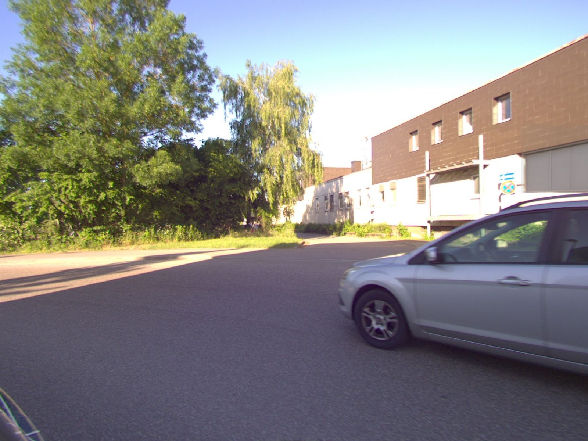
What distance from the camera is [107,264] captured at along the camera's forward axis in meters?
12.3

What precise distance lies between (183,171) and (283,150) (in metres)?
6.71

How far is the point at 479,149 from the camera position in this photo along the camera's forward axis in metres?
17.3

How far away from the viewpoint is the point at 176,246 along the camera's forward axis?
18756 mm

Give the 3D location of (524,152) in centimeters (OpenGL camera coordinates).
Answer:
(1000, 286, -1594)

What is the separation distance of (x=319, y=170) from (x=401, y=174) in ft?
18.3

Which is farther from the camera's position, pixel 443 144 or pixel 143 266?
pixel 443 144

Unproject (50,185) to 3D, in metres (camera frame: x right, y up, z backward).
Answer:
(-11.36, 1.61, -17.06)

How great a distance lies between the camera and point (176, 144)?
2247 cm

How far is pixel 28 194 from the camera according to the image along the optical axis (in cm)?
1637

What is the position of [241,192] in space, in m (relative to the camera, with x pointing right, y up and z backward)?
(-3.42, 1.78, -23.80)

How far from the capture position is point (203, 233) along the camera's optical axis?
23.2 meters

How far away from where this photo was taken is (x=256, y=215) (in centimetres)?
2572

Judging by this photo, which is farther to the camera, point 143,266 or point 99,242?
point 99,242

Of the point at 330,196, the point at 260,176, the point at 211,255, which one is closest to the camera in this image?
the point at 211,255

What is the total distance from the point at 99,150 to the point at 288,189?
13971mm

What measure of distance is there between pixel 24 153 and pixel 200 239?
9.88 m

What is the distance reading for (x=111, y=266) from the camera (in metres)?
11.7

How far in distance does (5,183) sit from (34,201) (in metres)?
1.50

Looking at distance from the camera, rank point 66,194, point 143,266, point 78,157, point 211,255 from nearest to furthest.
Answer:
1. point 143,266
2. point 211,255
3. point 78,157
4. point 66,194

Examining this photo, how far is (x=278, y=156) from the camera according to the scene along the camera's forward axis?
23.4 metres

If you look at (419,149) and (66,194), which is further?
(419,149)

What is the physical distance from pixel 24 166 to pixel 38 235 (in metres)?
3.53
